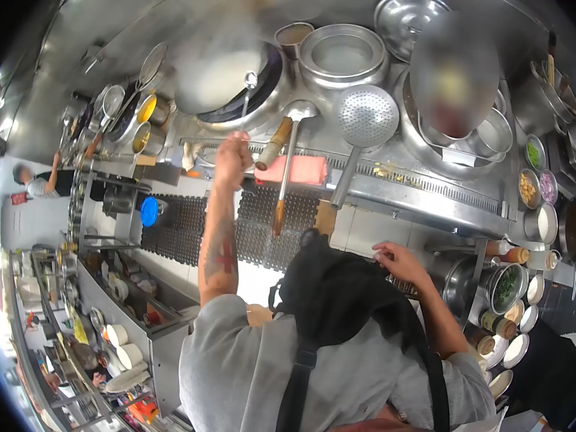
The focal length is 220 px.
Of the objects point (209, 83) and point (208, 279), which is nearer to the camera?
point (208, 279)

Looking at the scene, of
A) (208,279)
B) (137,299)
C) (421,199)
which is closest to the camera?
(208,279)

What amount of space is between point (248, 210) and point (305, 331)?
142.9 centimetres

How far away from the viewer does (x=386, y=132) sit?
2.184 feet

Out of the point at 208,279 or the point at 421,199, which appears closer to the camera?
the point at 208,279

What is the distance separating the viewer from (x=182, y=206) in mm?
1879

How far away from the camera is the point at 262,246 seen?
5.225ft

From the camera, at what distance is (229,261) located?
43.5 centimetres

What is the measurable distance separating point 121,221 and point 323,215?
202.3 centimetres

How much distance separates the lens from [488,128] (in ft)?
1.99

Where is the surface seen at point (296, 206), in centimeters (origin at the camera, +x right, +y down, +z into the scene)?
(5.8, -6.7, 153.8)

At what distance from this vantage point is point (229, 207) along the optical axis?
17.59 inches

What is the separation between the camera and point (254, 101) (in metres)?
0.78

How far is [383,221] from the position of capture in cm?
138.0

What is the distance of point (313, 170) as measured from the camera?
69.3cm

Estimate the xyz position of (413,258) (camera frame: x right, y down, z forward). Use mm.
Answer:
(287, 97, 441)

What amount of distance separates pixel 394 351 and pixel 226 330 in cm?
22.3

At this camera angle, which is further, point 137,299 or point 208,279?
point 137,299

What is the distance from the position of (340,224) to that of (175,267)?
1.44m

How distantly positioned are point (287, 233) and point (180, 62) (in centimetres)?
122.8

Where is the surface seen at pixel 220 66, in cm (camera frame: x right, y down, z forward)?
(-27.3, -58.6, 69.1)

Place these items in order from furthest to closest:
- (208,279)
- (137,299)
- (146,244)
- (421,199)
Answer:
(146,244) > (137,299) > (421,199) > (208,279)

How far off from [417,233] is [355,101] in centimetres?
104.2
